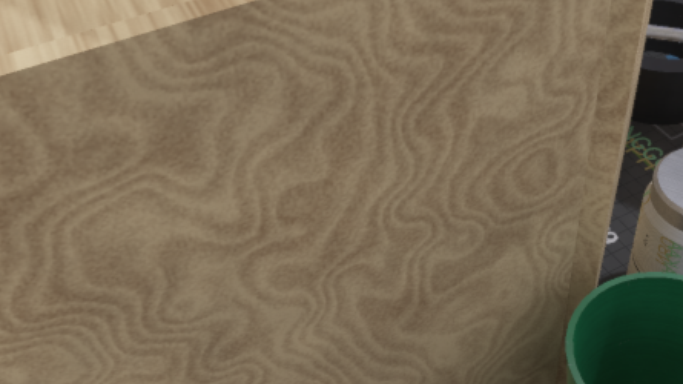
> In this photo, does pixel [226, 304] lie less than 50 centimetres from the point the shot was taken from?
yes
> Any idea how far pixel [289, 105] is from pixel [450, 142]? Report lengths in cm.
6.7 centimetres
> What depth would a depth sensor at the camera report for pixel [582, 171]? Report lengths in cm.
34.3 centimetres
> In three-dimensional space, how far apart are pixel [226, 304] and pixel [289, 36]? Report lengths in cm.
10.6 centimetres
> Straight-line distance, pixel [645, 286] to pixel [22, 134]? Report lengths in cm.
27.6 centimetres
